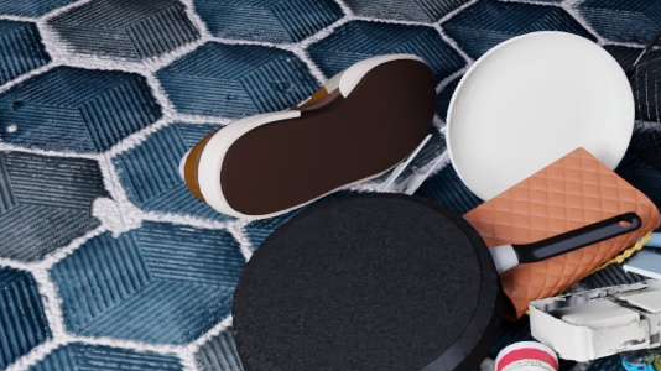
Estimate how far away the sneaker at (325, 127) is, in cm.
112.5
